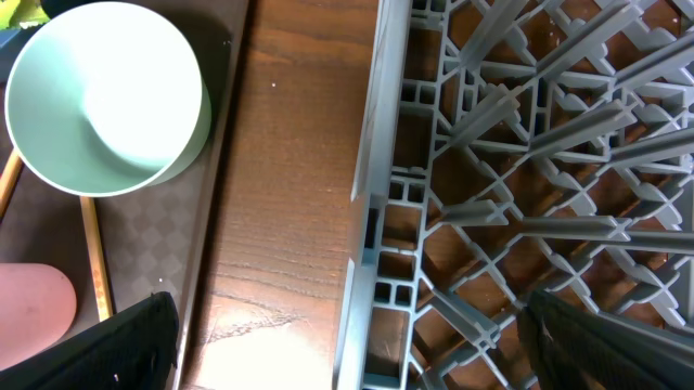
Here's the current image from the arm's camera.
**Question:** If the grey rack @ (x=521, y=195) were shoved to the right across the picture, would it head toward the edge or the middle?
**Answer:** the edge

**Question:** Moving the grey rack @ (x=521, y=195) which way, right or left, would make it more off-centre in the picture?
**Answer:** right

